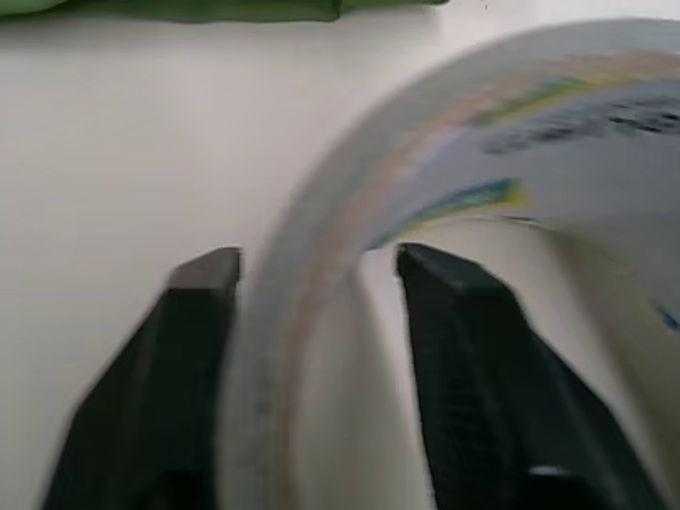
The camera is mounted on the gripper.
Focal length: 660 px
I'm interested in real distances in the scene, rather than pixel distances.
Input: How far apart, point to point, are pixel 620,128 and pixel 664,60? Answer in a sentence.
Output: The straight-line distance between pixel 620,128 and pixel 664,60 is 1.0cm.
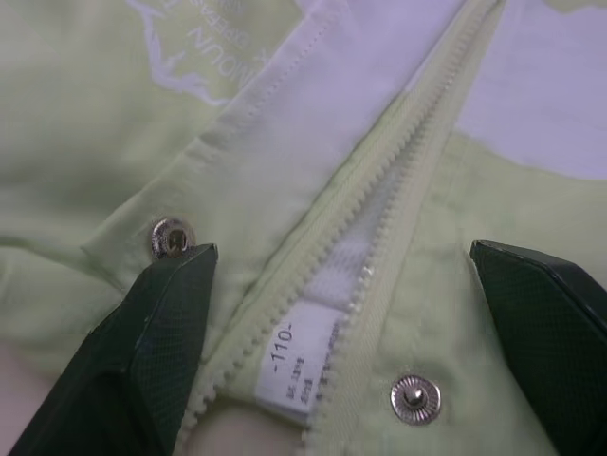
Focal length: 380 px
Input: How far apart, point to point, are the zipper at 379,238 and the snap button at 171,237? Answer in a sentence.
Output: The straight-line distance between the zipper at 379,238 and the snap button at 171,237 is 5.5cm.
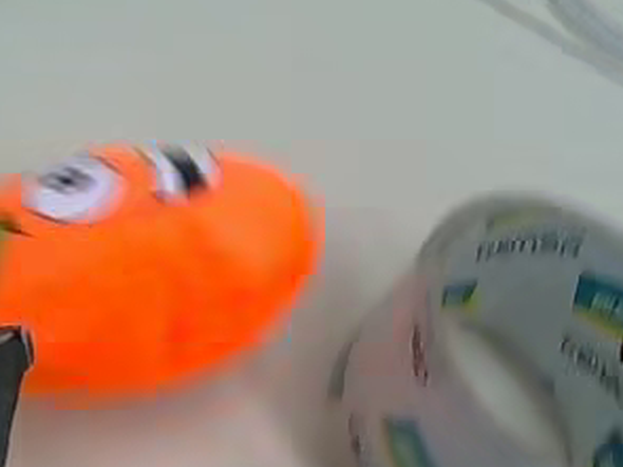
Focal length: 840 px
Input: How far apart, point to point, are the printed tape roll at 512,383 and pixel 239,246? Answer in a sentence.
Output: The straight-line distance between the printed tape roll at 512,383 and pixel 239,246 is 9.7cm.
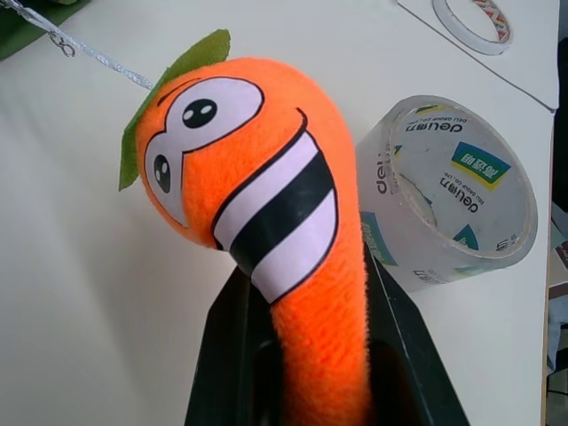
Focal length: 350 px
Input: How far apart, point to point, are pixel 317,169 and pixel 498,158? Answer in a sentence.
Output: The straight-line distance between pixel 317,169 and pixel 498,158 is 14.9cm.
